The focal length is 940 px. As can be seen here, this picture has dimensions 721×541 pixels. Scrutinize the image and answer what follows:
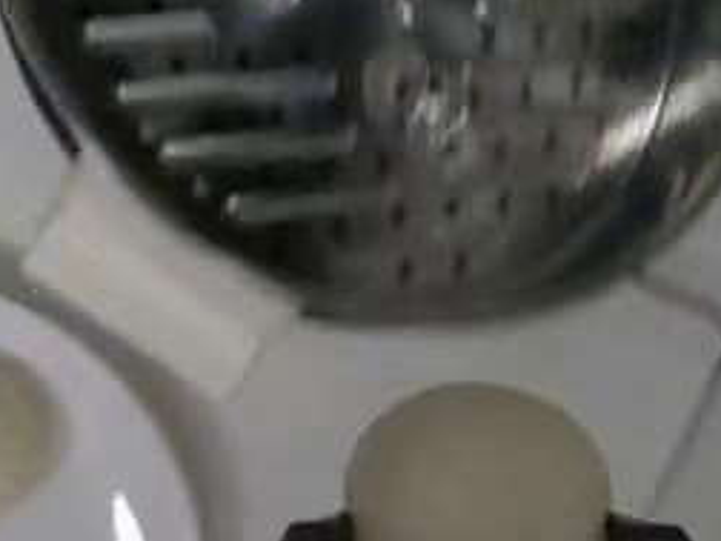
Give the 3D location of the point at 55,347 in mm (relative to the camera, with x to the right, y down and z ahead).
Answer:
(-158, 41, 504)

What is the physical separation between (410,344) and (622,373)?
151 mm

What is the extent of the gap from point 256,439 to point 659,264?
0.29 meters

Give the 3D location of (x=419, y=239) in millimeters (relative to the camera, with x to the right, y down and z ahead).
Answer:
(27, -13, 414)

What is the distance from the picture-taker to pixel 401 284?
408 mm

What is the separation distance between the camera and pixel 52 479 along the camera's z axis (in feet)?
1.66

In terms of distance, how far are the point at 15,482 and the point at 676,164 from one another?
1.209 ft

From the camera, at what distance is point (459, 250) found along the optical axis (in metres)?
0.42

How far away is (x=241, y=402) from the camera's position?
54.4 centimetres

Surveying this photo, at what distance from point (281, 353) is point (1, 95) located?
0.665ft

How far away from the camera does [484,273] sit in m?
0.41

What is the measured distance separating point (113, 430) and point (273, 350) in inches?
3.87

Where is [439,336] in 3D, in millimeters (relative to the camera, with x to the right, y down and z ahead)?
(50, 41, 578)

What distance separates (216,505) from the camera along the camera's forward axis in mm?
541

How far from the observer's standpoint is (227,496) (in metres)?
0.54

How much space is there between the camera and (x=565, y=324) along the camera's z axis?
23.65 inches

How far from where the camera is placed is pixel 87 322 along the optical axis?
0.52 meters
